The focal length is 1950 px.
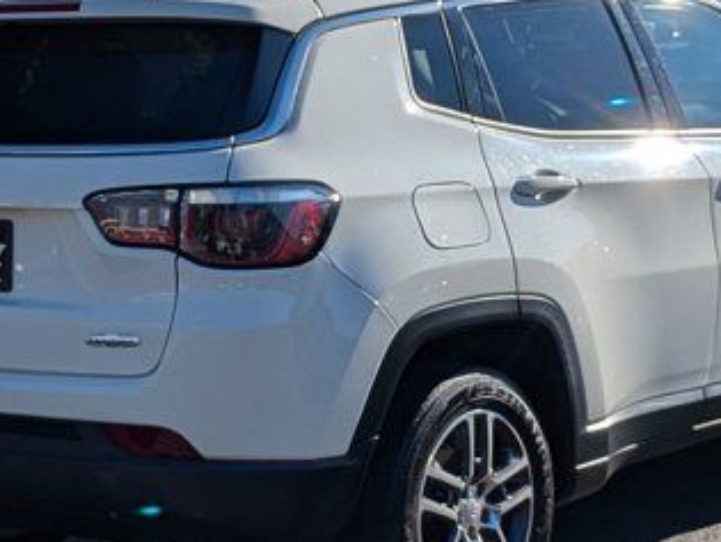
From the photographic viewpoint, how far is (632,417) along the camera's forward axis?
5.56 metres

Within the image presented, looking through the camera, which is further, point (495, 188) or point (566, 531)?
point (566, 531)

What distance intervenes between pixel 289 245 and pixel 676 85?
1.85m

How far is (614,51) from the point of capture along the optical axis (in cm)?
573

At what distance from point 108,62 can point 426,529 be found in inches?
56.2

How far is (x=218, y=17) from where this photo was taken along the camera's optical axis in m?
4.72

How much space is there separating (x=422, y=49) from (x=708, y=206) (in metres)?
1.19

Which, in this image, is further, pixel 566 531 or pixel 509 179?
pixel 566 531

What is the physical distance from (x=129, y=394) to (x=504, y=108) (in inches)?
54.7

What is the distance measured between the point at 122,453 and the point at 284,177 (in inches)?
29.4

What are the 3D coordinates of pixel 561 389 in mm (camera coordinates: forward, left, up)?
(5288, -549, -325)

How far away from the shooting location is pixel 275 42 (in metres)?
4.74

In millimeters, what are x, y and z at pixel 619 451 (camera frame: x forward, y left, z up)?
(5529, -739, -517)

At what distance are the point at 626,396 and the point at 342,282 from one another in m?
1.29

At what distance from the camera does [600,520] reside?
6466 millimetres

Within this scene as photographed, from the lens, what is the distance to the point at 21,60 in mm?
4958

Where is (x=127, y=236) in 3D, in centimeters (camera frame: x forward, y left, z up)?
(453, 54, 8)

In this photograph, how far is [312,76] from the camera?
15.6 ft

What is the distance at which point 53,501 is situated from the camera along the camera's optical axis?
15.2 feet

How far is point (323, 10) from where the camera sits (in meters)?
4.87

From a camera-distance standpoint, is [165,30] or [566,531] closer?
[165,30]
